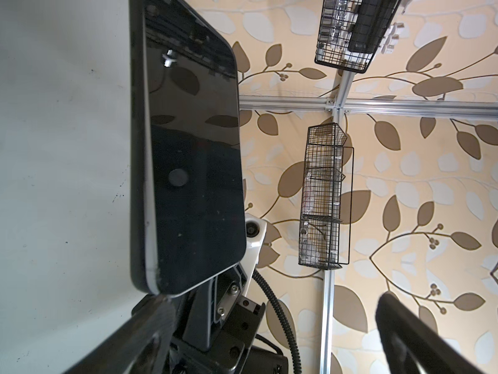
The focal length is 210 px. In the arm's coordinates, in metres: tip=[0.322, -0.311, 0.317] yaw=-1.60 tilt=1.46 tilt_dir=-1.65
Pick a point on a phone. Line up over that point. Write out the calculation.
Phone: at (188, 216)
Where the gripper would land: left of the picture
Offset right in the picture ~ 0.027 m
Offset up in the picture ~ 0.024 m
Picture right, in the arm's axes = (cos(yaw), sin(yaw)) = (cos(-1.60), sin(-1.60)) = (-0.029, -1.000)
Picture up, in the arm's axes = (-sin(yaw), cos(yaw)) = (1.000, -0.029)
Move = offset right * picture right + offset up * picture up = 0.027 * (-0.029, -1.000) + 0.024 * (1.000, -0.029) = (0.023, -0.028) m
Goal = tip + move = (0.322, -0.311) + (0.023, -0.028) = (0.345, -0.339) m
Length of the move = sqrt(0.023**2 + (-0.028)**2) = 0.036 m
Already lined up (within 0.02 m)? 0.036 >= 0.02, so no
